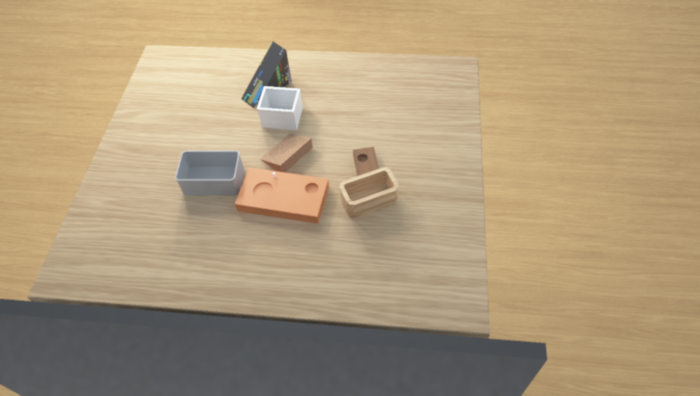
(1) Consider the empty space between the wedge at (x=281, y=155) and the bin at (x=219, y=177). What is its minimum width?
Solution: 4.0 cm.
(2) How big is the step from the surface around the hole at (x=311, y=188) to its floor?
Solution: 0.7 cm.
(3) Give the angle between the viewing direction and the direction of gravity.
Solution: 35°.
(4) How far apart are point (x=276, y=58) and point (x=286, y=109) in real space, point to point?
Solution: 11.7 cm.
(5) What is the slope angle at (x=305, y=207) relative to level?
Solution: 0°.
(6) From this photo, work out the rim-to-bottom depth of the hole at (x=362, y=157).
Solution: 0.9 cm.
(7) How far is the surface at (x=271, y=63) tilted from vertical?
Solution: 51°.
